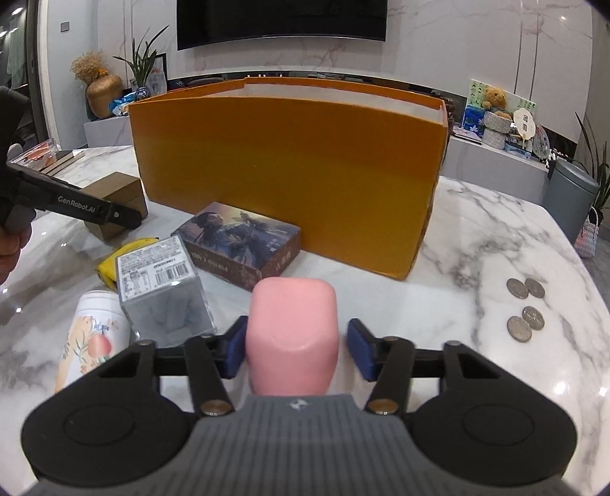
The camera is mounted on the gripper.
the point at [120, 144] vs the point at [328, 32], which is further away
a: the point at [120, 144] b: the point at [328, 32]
a

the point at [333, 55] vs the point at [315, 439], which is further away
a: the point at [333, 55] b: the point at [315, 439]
a

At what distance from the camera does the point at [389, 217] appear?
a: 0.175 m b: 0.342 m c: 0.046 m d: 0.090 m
a

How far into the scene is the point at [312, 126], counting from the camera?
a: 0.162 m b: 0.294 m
a

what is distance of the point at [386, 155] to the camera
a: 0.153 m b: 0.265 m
a

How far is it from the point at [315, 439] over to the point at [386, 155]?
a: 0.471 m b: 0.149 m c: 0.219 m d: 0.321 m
b

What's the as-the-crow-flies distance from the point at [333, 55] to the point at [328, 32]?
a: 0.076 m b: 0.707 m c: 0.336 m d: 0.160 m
d

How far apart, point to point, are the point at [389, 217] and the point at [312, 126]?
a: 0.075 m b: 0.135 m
a

